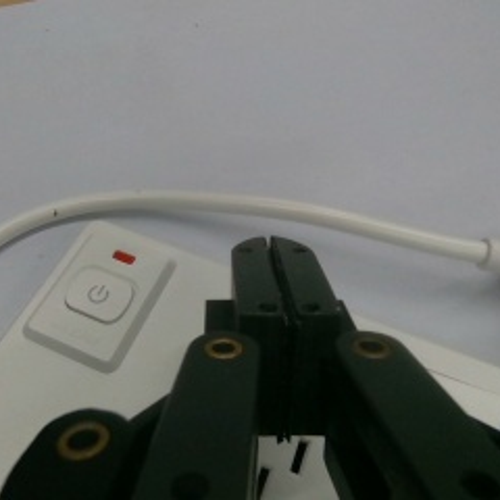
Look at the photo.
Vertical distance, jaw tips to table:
42 mm
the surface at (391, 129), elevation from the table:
0 mm
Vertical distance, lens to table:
141 mm
